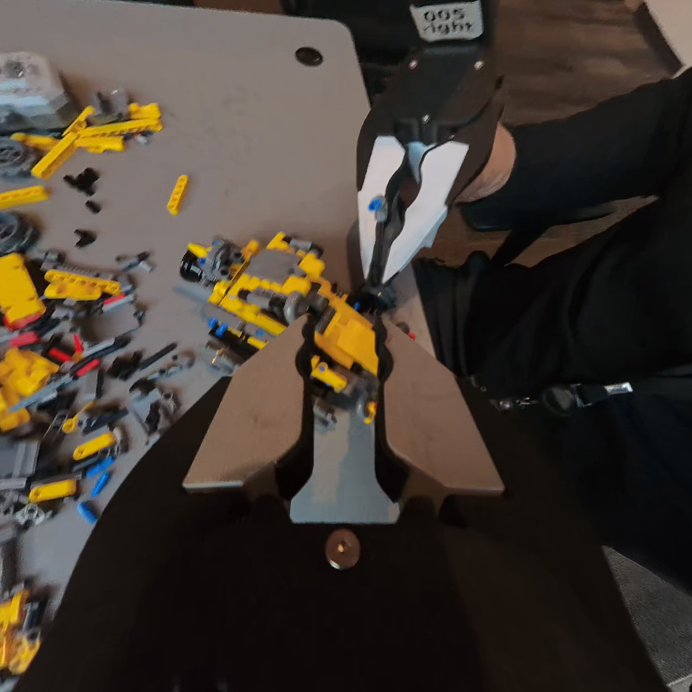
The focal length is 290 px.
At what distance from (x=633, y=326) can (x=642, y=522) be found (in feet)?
0.54

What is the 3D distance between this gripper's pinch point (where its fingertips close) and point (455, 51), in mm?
198

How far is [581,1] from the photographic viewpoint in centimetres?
187.5

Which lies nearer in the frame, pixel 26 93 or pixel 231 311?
pixel 231 311

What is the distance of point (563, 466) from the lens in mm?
278

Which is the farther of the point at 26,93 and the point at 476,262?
the point at 476,262

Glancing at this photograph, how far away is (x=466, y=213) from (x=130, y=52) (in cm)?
43.4

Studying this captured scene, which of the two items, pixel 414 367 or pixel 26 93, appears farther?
pixel 26 93

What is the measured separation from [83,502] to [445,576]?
0.25 metres

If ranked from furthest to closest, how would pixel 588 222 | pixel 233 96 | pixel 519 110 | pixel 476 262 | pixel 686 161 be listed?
pixel 519 110, pixel 588 222, pixel 476 262, pixel 233 96, pixel 686 161

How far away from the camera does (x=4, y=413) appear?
8.01 inches

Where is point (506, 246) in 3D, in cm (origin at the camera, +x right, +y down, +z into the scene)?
(27.5, -17.0, 49.8)

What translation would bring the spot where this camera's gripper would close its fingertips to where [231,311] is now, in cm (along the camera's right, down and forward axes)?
(-7.7, -0.9, 4.4)

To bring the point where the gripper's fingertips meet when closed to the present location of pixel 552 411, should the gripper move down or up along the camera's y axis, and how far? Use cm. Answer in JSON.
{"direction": "down", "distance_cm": 7.4}

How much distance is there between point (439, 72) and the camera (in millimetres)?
195

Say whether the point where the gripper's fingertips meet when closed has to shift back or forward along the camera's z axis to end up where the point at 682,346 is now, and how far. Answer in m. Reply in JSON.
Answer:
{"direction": "forward", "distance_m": 0.052}

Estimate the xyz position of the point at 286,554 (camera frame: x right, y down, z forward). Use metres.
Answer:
(-0.010, 0.035, 0.049)

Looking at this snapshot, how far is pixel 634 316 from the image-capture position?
229 mm

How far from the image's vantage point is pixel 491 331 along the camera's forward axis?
1.099 feet

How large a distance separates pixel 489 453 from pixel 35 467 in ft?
0.91

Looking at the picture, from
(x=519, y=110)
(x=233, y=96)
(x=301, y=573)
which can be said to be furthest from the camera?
(x=519, y=110)

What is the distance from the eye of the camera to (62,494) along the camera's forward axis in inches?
7.57

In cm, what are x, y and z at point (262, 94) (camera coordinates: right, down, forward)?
(-9.6, -29.0, 33.4)

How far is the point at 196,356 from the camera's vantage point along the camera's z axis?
239 millimetres

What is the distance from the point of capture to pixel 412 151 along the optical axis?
21.8 cm

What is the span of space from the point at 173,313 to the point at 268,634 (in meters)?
0.26

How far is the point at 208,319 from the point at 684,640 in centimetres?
160.2
